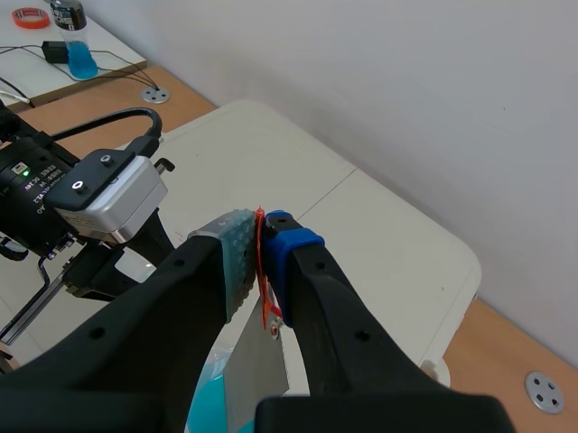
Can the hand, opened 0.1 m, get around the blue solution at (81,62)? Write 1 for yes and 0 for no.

1

